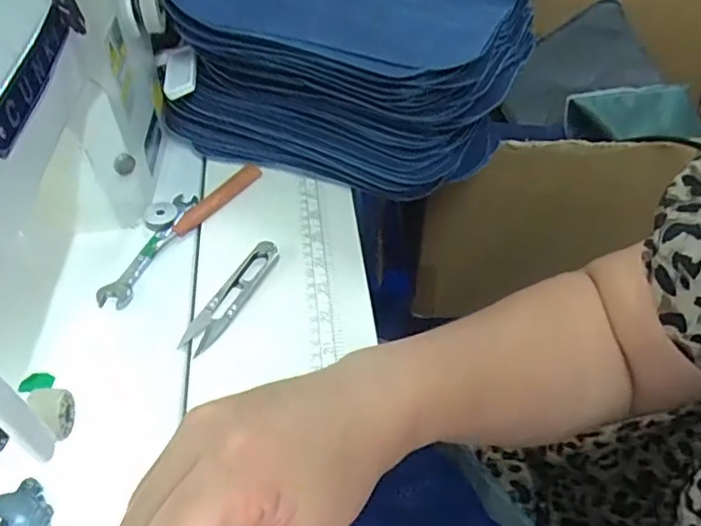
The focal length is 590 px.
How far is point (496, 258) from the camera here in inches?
25.85

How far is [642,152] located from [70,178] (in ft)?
1.590

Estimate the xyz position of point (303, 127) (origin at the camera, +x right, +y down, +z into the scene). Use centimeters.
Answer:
(-4.0, -11.5, 49.6)

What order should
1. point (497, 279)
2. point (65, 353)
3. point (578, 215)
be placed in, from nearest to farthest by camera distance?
1. point (65, 353)
2. point (578, 215)
3. point (497, 279)

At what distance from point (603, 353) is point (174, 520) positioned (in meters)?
0.246

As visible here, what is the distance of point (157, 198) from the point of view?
489 mm

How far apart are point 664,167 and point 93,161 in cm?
49.6

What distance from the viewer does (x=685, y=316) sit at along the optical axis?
0.287m

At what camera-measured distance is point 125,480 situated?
32.4 cm

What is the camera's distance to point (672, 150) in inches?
21.15

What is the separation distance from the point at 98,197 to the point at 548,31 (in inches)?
31.44

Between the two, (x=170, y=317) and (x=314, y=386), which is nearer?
(x=314, y=386)

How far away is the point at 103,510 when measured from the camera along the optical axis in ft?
1.030

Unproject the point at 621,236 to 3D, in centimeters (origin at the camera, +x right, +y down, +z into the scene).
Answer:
(28.5, -2.7, 61.4)

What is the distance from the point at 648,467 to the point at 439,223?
316 mm

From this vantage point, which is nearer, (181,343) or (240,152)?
(181,343)

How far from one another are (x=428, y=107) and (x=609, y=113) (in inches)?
22.53

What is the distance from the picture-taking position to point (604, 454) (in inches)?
16.83

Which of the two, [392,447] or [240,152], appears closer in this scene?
[392,447]

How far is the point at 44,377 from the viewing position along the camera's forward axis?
37.0 cm

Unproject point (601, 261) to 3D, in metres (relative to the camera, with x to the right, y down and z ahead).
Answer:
(0.154, -0.001, 0.360)

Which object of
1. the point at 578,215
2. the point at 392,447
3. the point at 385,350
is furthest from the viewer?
the point at 578,215

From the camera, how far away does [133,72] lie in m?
0.455
